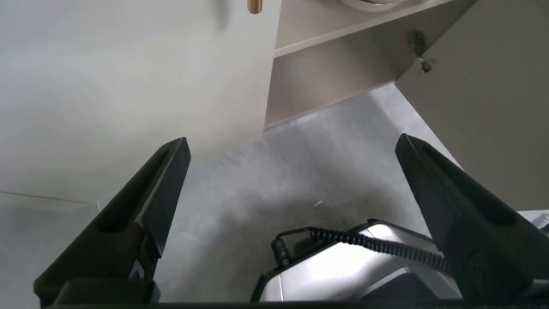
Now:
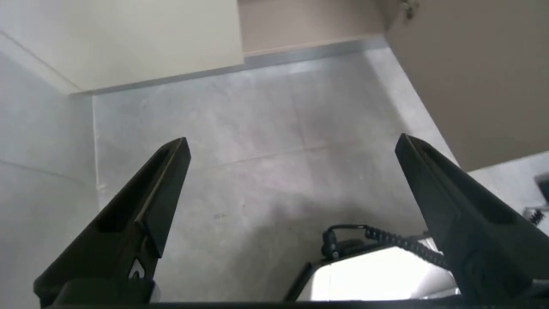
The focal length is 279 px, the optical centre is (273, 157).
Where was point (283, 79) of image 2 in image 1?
[296, 136]
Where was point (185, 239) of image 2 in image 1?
out of view
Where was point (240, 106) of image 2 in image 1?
[258, 175]
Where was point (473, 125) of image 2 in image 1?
[509, 175]
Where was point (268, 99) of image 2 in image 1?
[286, 162]
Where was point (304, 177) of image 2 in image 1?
hidden
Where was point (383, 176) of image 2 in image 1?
[414, 219]
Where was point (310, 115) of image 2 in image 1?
[331, 170]
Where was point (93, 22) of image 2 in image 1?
[109, 157]
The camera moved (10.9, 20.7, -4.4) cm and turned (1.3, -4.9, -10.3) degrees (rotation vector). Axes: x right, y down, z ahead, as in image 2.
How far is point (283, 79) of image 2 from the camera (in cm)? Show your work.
Same point in image 1: (296, 136)
Lens distortion: small
Corrected for the turn = (296, 136) rotated by (-1.3, 4.9, 10.3) degrees = (323, 149)
Disparity in y = 149 - 79 = 70 px
Pixels from centre = 149 - 157 = -8 px
Depth = (focal length · move down - pixels from centre · move ahead) / disparity = (279 · 20.7 - (-8) · (-4.4)) / 70 = (5775.3 - 35.2) / 70 = 5740.1 / 70 = 82.0 cm
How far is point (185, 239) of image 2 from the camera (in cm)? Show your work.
Same point in image 1: out of view, so can't triangulate
Depth by eye ≈ 70.5 cm
